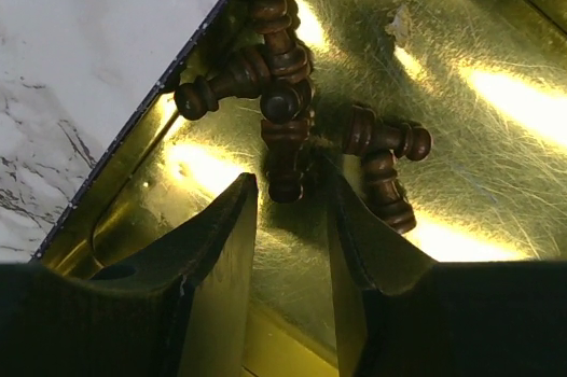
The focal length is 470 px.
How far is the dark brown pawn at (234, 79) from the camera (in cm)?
13.4
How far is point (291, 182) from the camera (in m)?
0.149
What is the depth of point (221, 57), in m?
0.146
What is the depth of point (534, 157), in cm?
15.8
